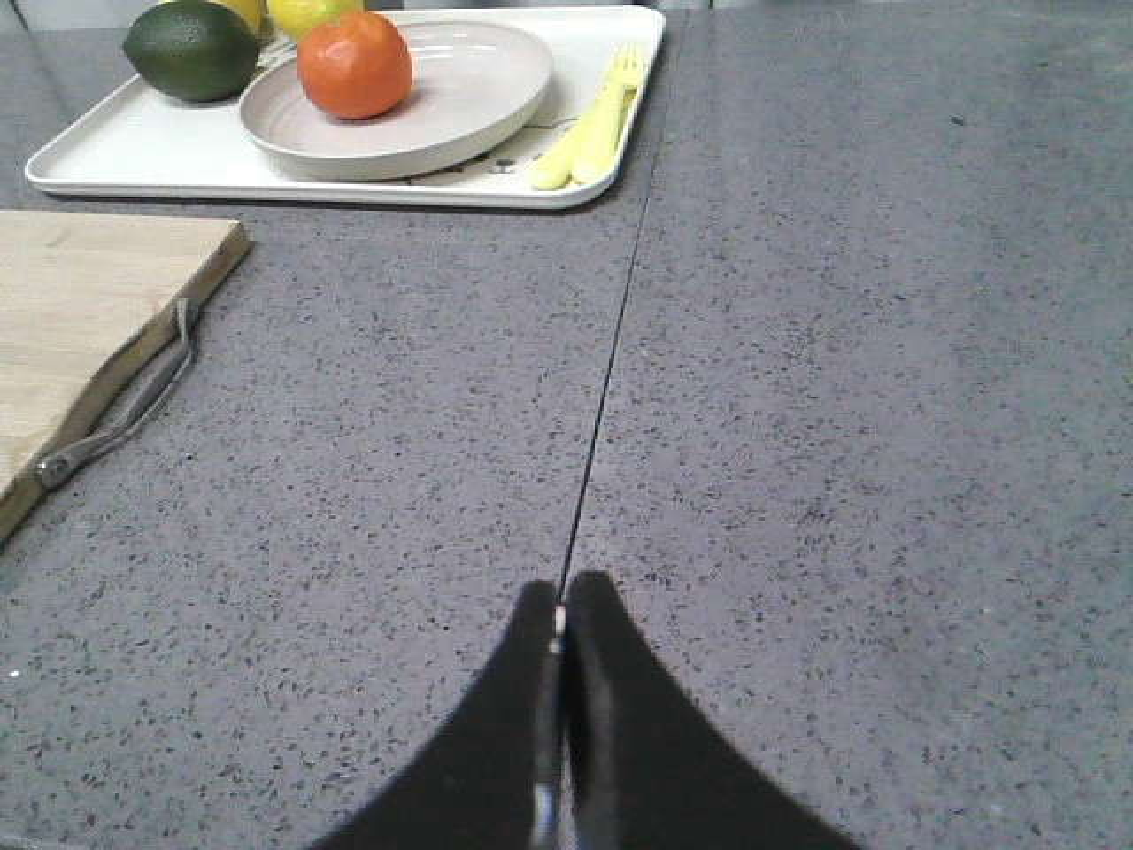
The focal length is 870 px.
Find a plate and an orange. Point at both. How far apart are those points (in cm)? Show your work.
Plate: pixel (482, 75), depth ≈ 61.3 cm
Orange: pixel (356, 62), depth ≈ 53.0 cm
Gap in the image plane ≈ 7.2 cm
Depth gap = 61.3 − 53.0 = 8.3 cm
Distance = √(gap in the image plane² + depth gap²) = √(7.2² + 8.3²) = 11.0 cm
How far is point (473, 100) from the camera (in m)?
0.585
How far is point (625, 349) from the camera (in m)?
0.386
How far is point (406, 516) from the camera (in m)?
0.328
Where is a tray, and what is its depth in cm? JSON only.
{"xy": [138, 146], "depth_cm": 58.3}
